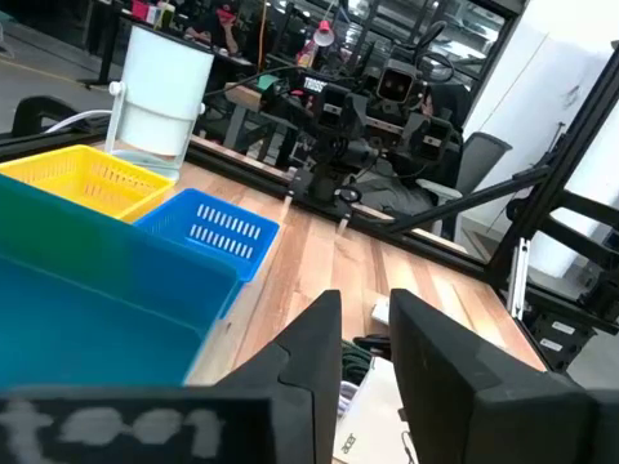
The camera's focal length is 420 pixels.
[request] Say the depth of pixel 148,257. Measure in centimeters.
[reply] About 34.8 centimeters.
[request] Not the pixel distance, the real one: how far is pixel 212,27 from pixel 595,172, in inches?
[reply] About 151.9 inches, straight-line.
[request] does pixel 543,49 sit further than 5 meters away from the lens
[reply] nope
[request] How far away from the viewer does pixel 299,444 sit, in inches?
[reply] That's 1.5 inches.
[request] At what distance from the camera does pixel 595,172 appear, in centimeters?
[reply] That's 317.6 centimeters.
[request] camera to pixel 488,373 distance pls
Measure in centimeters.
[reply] 6.2 centimeters from the camera.
